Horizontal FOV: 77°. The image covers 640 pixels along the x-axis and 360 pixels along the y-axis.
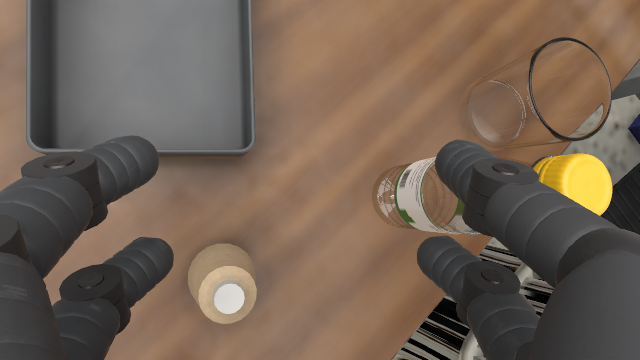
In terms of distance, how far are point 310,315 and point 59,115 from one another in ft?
0.786

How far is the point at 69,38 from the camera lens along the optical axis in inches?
11.40

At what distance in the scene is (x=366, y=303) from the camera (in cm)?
34.4

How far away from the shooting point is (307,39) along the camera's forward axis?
1.130 ft

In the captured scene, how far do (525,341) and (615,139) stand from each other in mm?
1698

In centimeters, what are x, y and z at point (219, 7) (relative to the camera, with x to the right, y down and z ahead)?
(-8.0, -13.8, 32.2)

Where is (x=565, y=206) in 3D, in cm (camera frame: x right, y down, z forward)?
(5.3, 0.6, 8.8)

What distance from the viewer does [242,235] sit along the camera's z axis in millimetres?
318

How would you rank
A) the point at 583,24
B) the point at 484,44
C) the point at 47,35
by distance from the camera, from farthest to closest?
the point at 583,24 > the point at 484,44 > the point at 47,35

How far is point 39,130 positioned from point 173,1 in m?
0.136

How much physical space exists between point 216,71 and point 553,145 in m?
0.338

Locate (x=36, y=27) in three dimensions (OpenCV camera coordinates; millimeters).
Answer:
(-182, -98, 259)

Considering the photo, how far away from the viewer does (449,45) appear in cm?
38.5

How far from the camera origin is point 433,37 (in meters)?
0.381

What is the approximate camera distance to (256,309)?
31.8cm

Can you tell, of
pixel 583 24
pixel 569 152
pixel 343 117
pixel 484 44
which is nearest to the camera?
pixel 343 117

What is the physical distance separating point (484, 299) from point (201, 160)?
246 millimetres

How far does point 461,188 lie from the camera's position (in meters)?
0.113

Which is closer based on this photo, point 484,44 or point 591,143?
point 484,44

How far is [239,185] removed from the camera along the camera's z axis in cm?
32.0

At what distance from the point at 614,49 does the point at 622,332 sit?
1.684 ft

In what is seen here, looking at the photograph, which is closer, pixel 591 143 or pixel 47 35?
pixel 47 35

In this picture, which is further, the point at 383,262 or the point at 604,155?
the point at 604,155
